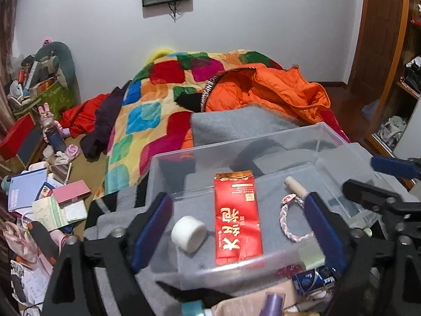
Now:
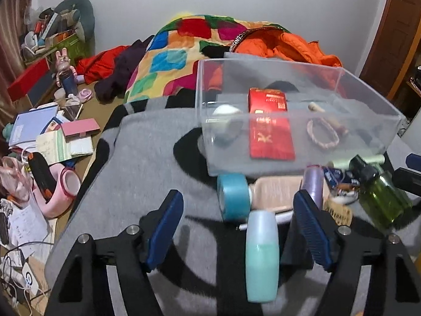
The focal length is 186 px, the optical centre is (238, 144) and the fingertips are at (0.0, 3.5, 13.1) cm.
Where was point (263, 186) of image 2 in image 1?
[225, 307]
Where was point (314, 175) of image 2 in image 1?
[273, 302]
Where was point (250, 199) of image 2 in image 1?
out of view
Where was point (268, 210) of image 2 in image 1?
out of view
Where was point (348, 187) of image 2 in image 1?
[318, 291]
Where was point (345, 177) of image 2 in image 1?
[316, 280]
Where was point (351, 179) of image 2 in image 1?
[324, 280]
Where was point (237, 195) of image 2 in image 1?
out of view
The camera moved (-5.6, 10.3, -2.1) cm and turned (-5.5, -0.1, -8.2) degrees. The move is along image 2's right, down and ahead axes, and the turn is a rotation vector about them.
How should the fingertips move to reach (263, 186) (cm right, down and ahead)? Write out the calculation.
Match in image 1: (225, 307)
Lens distortion: too large to triangulate
Estimated depth ≈ 16.1 cm
Right of the camera = (x - centre x) · depth / focal length = (263 - 238) · 16.1 / 186 = 2.2 cm
Down from the camera = (y - centre y) · depth / focal length = (186 - 144) · 16.1 / 186 = 3.6 cm
From the fingertips = (right, down, depth) - fingertips = (2.2, 3.6, 16.1) - (0.0, 3.5, 13.1) = (2.2, 0.1, 3.0) cm
If I closed now, would that point be between the fingertips? no
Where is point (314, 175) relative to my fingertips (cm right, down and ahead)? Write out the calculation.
Match in image 1: (273, 302)
Lens distortion: too large to triangulate
Estimated depth ≈ 15.3 cm
Right of the camera ≈ 6.7 cm
Down from the camera ≈ 2.7 cm
From the fingertips = (right, down, depth) - fingertips = (6.7, 2.7, 15.3) - (0.0, 3.5, 13.1) = (6.7, -0.8, 2.2) cm
If I closed now, would that point be between the fingertips? no
